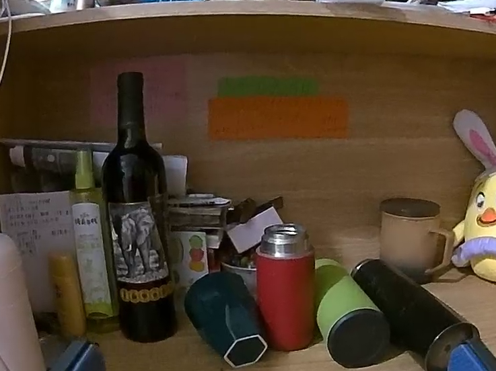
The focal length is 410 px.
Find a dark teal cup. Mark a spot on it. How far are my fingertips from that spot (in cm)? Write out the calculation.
Where the fingertips would meet: at (276, 334), depth ~ 13.1 cm
Dark teal cup: at (226, 320), depth ~ 39.5 cm
Forward = object depth - fingertip depth = 39.5 - 13.1 = 26.4 cm
Right of the fingertips ~ -4.9 cm
Down from the fingertips ~ 5.6 cm
Straight-line distance = sqrt(forward**2 + right**2 + down**2) = sqrt(26.4**2 + (-4.9)**2 + 5.6**2) = 27.4 cm
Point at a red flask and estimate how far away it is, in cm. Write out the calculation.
Pixel: (285, 293)
Edge pixels: (256, 288), (315, 286)
Apparent size = sqrt((315 - 256)**2 + (288 - 286)**2) = 59 px
True size ~ 6.0 cm
Distance = focal length * true size / apparent size = 410 * 6.0 / 59 = 41.7 cm
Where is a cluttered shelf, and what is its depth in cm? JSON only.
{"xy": [278, 21], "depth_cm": 37.8}
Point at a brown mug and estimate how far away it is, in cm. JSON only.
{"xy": [410, 239], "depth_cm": 56.6}
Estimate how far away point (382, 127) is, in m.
0.612
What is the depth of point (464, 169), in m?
0.643
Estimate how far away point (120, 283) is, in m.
0.425
